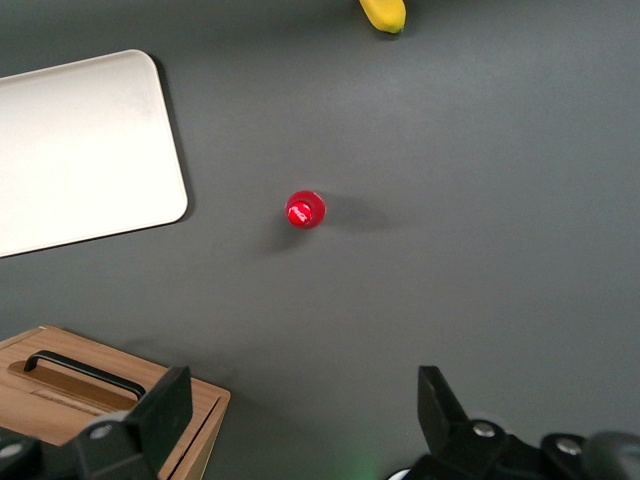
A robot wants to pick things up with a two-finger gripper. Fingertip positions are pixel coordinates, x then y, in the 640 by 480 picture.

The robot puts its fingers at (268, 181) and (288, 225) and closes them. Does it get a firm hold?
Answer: No

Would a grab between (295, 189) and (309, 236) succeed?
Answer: Yes

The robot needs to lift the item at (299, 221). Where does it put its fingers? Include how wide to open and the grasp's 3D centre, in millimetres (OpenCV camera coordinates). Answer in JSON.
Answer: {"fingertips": [[288, 191], [321, 228]], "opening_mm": 61, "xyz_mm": [-24, -38, 484]}

